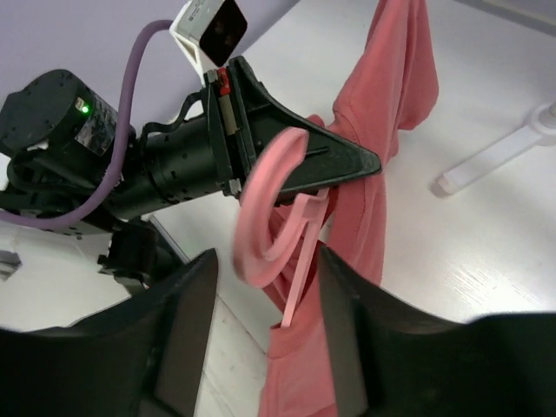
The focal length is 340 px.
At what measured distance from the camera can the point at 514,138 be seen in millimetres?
503

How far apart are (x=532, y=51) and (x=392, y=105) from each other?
502mm

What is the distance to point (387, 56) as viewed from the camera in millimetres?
233

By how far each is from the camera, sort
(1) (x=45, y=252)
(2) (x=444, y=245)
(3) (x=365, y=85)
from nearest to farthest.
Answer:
(3) (x=365, y=85), (1) (x=45, y=252), (2) (x=444, y=245)

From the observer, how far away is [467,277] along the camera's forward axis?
1.532ft

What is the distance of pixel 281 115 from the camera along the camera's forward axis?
228 mm

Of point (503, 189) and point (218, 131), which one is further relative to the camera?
point (503, 189)

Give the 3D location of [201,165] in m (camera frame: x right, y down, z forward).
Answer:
(-0.054, -0.032, 0.238)

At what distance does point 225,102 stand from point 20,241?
0.339m

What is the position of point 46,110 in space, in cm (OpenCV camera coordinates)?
(-13.4, -5.7, 19.4)

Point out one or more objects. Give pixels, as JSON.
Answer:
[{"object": "thick pink hanger", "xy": [247, 201]}]

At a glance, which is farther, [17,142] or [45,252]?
[45,252]

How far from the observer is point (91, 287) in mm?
623

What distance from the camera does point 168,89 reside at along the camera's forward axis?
693 mm

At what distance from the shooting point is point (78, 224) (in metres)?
0.280

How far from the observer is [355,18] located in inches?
27.53

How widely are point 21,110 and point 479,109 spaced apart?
605mm

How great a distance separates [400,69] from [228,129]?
0.135m
